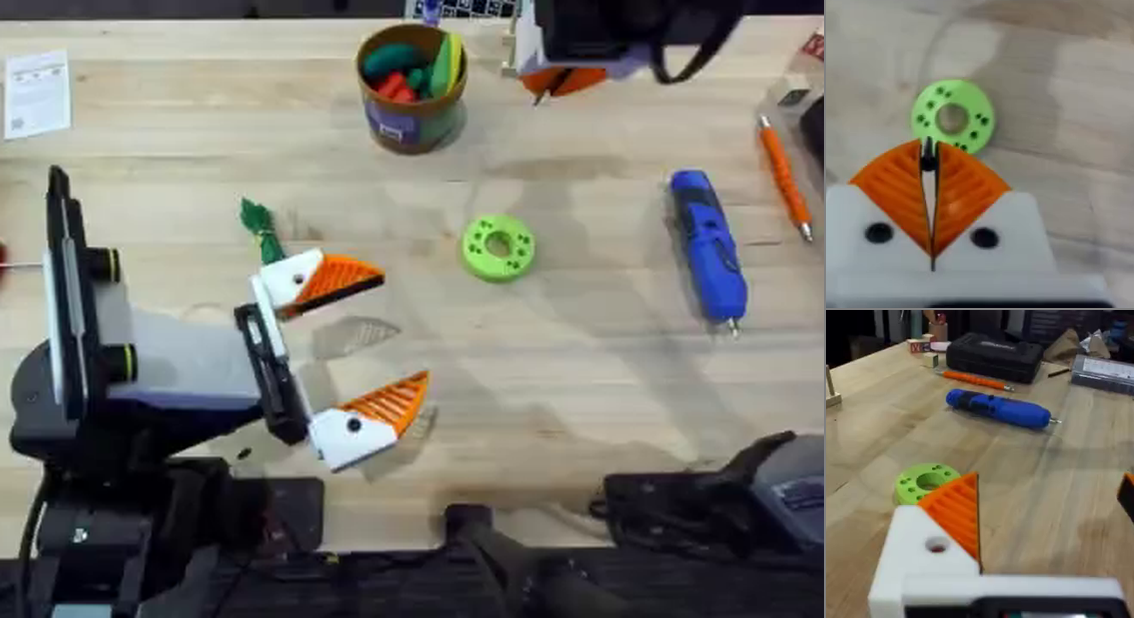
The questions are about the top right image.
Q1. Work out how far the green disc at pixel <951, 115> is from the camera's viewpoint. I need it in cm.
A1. About 43 cm

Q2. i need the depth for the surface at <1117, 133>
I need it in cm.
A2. About 45 cm

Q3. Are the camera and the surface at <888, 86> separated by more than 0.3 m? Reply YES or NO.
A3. YES

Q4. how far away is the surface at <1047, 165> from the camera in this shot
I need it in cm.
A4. About 46 cm

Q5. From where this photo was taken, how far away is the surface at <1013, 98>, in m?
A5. About 0.44 m

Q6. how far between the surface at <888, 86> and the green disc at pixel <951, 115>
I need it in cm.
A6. About 8 cm

